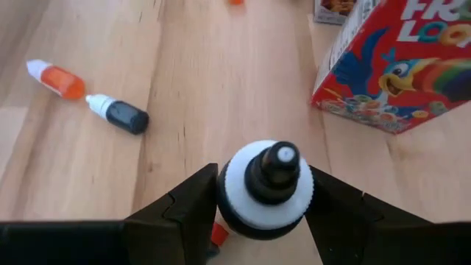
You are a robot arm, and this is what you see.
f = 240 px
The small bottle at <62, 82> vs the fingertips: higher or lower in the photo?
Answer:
In the photo, the small bottle at <62, 82> appears higher than the fingertips.
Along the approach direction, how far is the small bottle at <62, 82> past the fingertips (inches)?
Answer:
I'd say 3.1 inches.
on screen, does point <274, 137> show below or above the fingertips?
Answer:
Point <274, 137> appears above the fingertips in the picture.
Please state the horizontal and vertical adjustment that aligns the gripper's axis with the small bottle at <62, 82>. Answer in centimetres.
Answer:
Move the gripper 13.9 centimetres left and 3.2 centimetres up.
